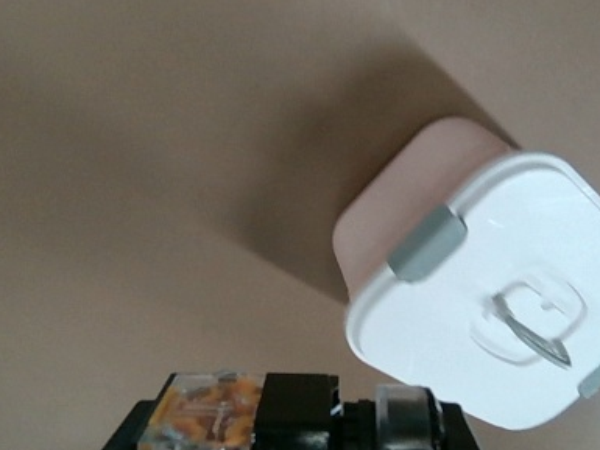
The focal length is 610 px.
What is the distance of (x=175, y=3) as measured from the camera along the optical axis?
1.541 feet

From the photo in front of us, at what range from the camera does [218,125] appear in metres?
0.53

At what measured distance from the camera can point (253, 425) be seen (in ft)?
0.43

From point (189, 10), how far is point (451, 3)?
0.23m

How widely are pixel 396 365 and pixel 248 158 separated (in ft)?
0.76

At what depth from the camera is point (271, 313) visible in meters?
0.67

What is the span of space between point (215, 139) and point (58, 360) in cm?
29.1

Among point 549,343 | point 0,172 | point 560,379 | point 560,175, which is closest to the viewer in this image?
point 560,175

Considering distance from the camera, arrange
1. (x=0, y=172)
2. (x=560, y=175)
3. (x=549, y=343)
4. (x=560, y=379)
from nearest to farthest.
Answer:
(x=560, y=175)
(x=0, y=172)
(x=549, y=343)
(x=560, y=379)

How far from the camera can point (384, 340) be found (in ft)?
1.68

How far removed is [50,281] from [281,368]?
0.922ft

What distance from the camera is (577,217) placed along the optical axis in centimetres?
49.0

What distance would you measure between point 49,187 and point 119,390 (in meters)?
0.26

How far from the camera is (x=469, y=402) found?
23.51 inches

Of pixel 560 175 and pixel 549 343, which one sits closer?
pixel 560 175

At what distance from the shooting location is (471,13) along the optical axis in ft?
1.75

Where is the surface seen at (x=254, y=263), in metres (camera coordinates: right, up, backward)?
(-0.046, -0.040, -0.628)

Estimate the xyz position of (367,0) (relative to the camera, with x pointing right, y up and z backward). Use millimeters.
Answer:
(57, 189, -504)

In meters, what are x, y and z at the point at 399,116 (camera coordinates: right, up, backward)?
(0.096, 0.104, -0.573)

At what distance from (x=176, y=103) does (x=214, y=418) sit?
0.41 meters

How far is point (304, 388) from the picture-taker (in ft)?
0.47

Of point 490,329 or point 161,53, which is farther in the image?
point 490,329
